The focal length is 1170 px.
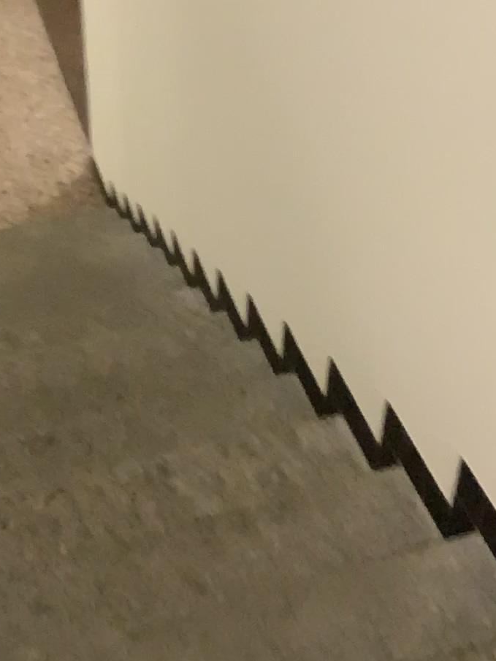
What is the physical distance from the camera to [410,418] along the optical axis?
2.66 meters

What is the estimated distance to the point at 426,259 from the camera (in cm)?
235

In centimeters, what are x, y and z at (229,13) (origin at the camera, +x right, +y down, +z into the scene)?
(-5, -90, 327)

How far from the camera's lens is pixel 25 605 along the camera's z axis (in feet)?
7.63

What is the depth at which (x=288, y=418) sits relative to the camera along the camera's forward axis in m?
2.97

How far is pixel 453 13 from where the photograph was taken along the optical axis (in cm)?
201

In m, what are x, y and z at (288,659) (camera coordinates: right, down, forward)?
(0.07, 0.57, 2.11)

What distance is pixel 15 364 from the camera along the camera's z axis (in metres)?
3.65

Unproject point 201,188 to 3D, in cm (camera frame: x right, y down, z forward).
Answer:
(-16, -48, 395)

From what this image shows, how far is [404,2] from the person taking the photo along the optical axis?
2.18m

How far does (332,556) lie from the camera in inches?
93.6

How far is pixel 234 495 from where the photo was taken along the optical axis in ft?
8.78
